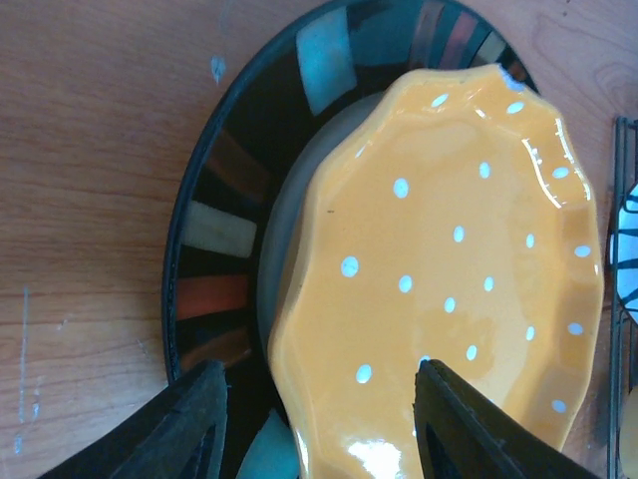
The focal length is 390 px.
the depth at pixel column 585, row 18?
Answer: about 275 millimetres
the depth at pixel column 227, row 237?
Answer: about 111 millimetres
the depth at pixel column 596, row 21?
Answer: about 285 millimetres
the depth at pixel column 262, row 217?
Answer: about 120 millimetres
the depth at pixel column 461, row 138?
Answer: about 166 millimetres
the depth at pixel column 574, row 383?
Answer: about 204 millimetres
